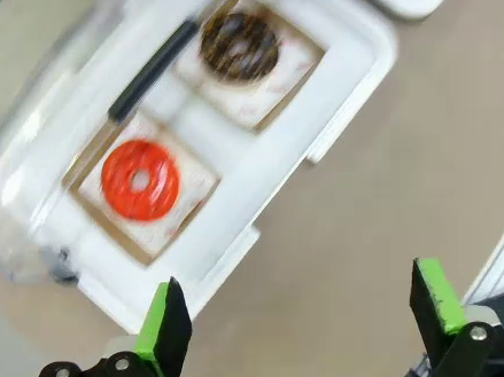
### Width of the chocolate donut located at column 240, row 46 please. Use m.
About 0.089 metres across.

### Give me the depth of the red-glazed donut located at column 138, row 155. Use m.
0.448 metres, roughly.

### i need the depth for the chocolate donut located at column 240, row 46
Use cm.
It's 46.0 centimetres away.

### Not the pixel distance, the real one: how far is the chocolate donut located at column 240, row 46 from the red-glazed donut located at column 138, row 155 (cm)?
Approximately 16.8 centimetres.

